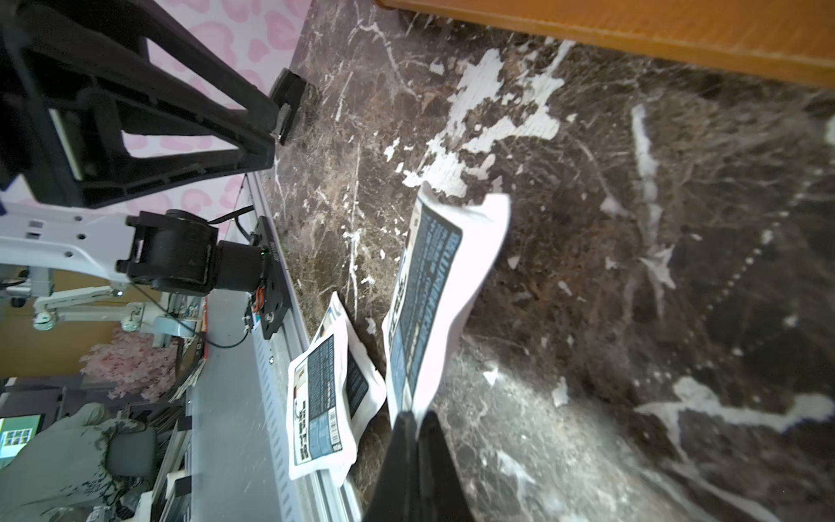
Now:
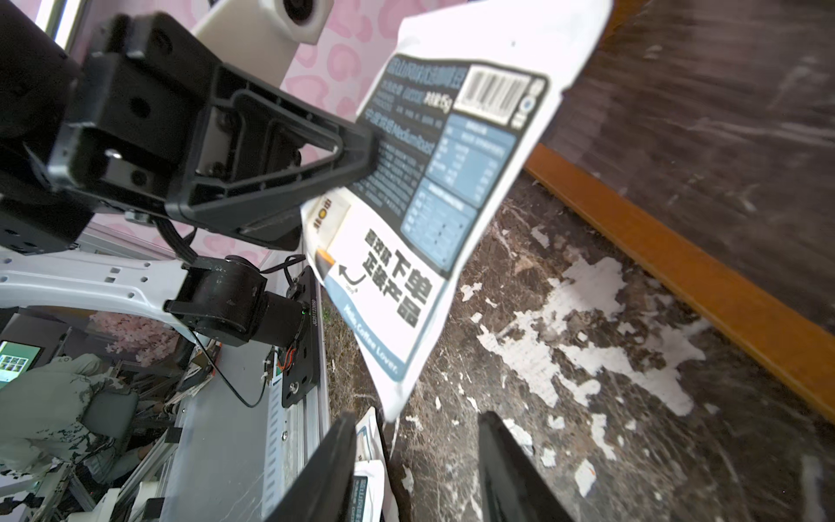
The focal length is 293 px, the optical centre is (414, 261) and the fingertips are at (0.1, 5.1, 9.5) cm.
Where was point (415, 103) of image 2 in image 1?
out of view
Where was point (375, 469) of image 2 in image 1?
[339, 324]
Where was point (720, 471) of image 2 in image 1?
[581, 159]
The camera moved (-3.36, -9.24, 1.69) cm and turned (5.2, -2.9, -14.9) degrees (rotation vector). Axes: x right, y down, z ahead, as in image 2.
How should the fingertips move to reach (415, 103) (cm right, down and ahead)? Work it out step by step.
In image 1: out of view, so can't triangulate
Estimated depth ≈ 10.2 cm
Right of the camera ≈ 0.0 cm
Down from the camera ≈ -5.1 cm
Offset = (right, down, depth) - fingertips = (0.0, -5.1, 10.2) - (0.1, 5.1, 9.5) = (-0.1, -10.2, 0.7) cm
Between the fingers? no
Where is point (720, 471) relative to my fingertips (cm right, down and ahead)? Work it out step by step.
In image 1: (581, 159)
Lens distortion: small, but non-square pixels can throw off triangulation
Estimated depth ≈ 12.3 cm
Right of the camera ≈ 12.9 cm
Down from the camera ≈ 8.3 cm
Offset = (right, down, depth) - fingertips = (12.9, 8.3, 12.3) - (0.1, 5.1, 9.5) = (12.8, 3.2, 2.8) cm
Between the fingers? no
